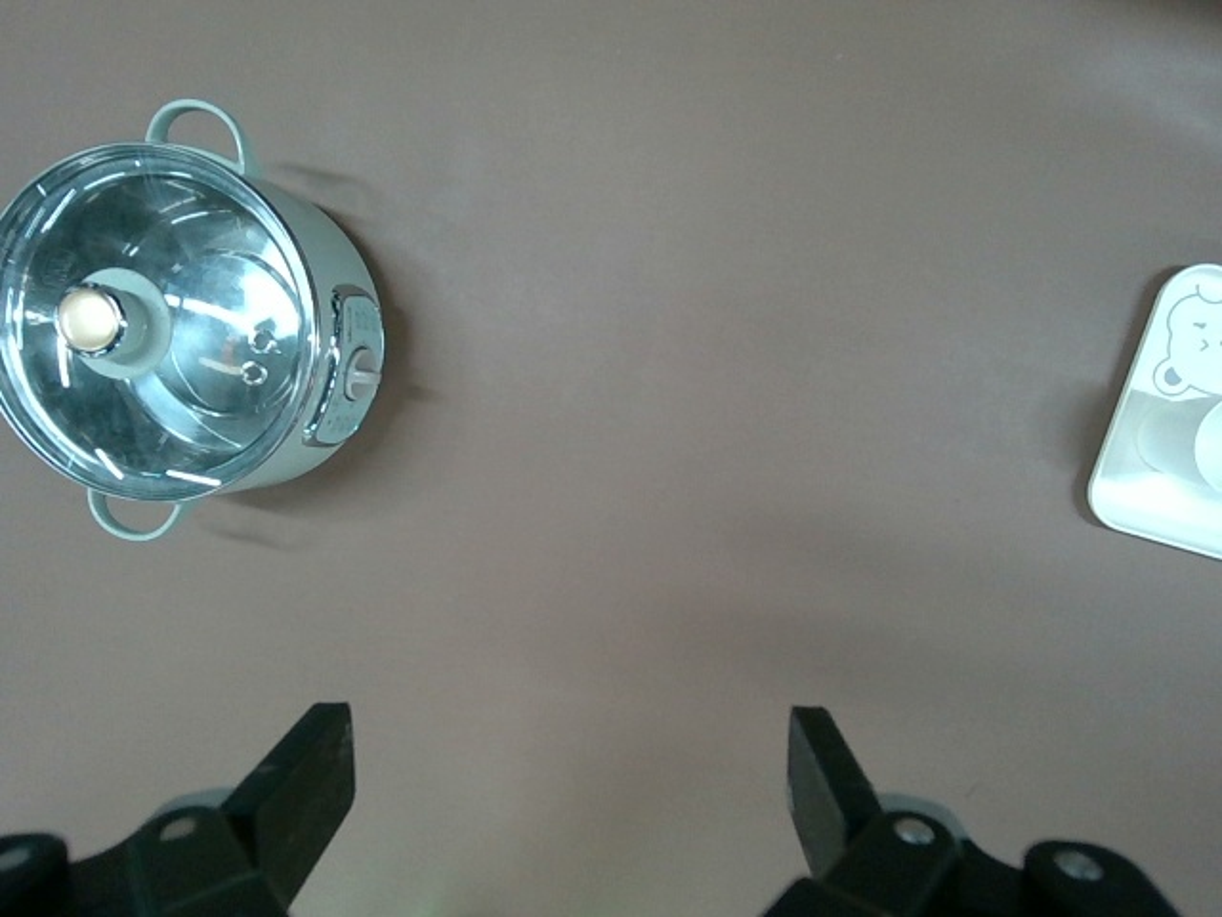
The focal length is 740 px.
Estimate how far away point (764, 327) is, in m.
0.61
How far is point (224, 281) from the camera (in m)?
0.57
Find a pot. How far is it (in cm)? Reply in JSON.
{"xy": [193, 348], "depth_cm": 57.8}
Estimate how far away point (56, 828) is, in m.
0.69
